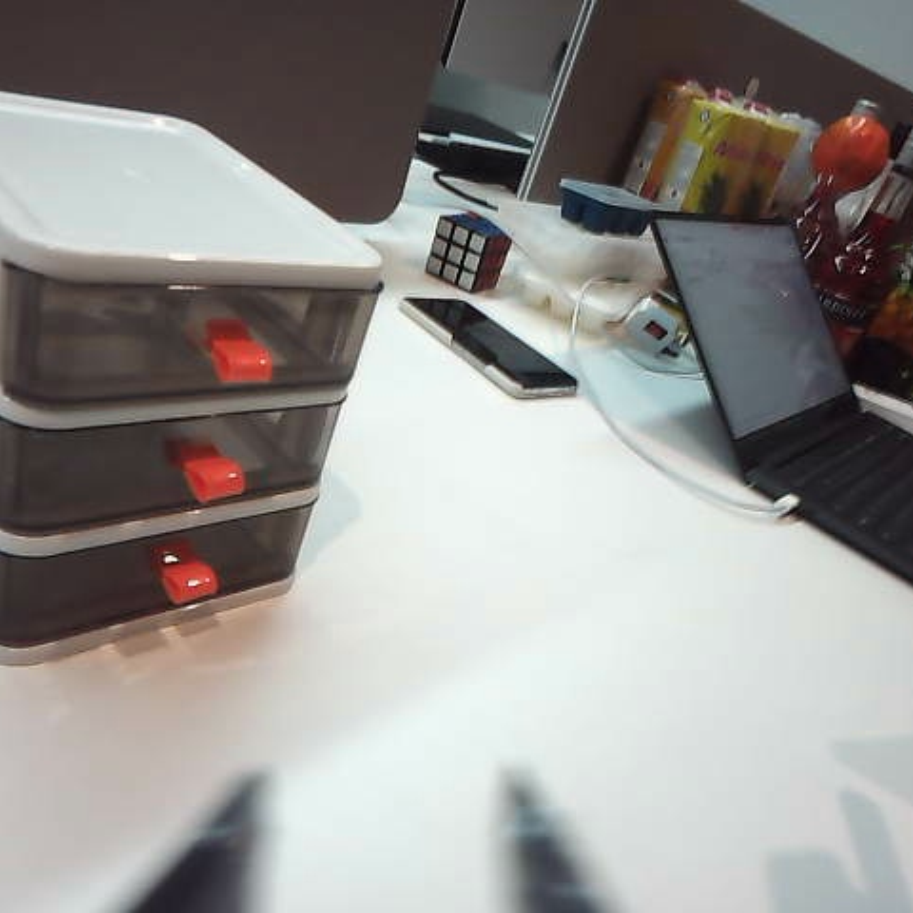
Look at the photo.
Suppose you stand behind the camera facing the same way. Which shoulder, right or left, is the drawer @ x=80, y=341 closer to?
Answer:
Left.
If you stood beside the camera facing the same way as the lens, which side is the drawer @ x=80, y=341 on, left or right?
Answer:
Left.
